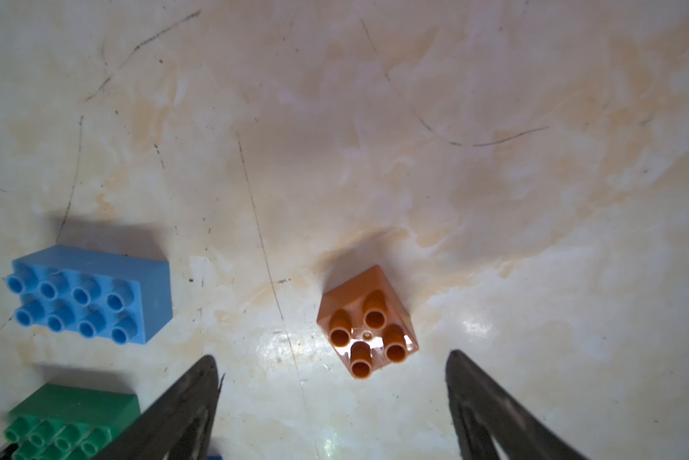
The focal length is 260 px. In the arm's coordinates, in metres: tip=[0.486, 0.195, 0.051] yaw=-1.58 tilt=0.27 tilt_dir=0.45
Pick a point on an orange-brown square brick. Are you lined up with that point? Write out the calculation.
Orange-brown square brick: at (366, 321)
Going straight down, the gripper lands at: (336, 344)
Error right in the image ≈ 0.012 m
Error up in the image ≈ 0.011 m
Image right, in the arm's axes = (cos(yaw), sin(yaw)) = (cos(-1.58), sin(-1.58)) = (-0.009, -1.000)
Image up, in the arm's axes = (-sin(yaw), cos(yaw)) = (1.000, -0.009)
Move = error right × image right + error up × image up = 0.012 × (-0.009, -1.000) + 0.011 × (1.000, -0.009) = (0.011, -0.012) m
Goal = tip + move = (0.486, 0.195) + (0.011, -0.012) = (0.497, 0.183) m
Length of the move = √(0.011² + (-0.012)²) = 0.016 m
Lined up (within 0.02 m)? 0.016 < 0.02, so yes
